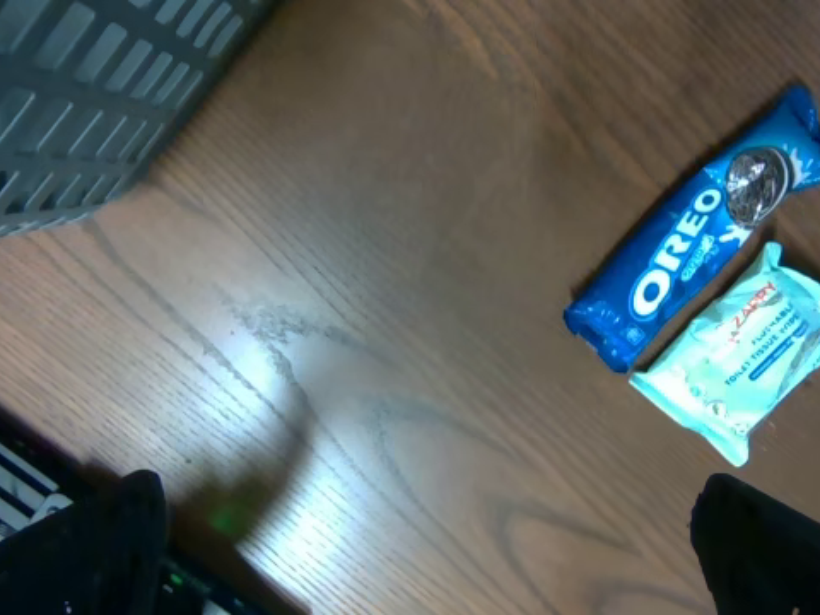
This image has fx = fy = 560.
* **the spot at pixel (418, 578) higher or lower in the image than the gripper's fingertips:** lower
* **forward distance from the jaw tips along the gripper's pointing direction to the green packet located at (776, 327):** 23.6 cm
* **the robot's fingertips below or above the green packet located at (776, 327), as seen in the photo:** below
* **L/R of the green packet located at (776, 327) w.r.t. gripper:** right
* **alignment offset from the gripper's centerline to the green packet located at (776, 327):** 22.1 cm to the right, 9.1 cm down
